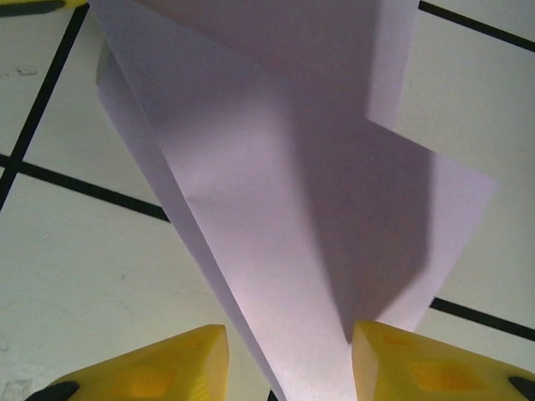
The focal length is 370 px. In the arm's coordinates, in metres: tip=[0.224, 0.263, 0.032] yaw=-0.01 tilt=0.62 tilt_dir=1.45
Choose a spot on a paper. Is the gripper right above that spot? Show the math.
Paper: at (321, 222)
Going straight down, the gripper lands at: (283, 330)
Offset right in the picture: about 0.013 m
Offset up in the picture: about 0.033 m
Picture right, in the arm's axes = (cos(yaw), sin(yaw)) = (cos(-0.01), sin(-0.01)) = (1.000, -0.010)
Picture up, in the arm's axes = (-sin(yaw), cos(yaw)) = (0.010, 1.000)
Move = offset right * picture right + offset up * picture up = 0.013 * (1.000, -0.010) + 0.033 * (0.010, 1.000) = (0.013, 0.033) m
Goal = tip + move = (0.224, 0.263) + (0.013, 0.033) = (0.237, 0.296) m
Distance to move = sqrt(0.013^2 + 0.033^2) = 0.035 m
Lined up (within 0.02 m)? 0.035 >= 0.02, so no
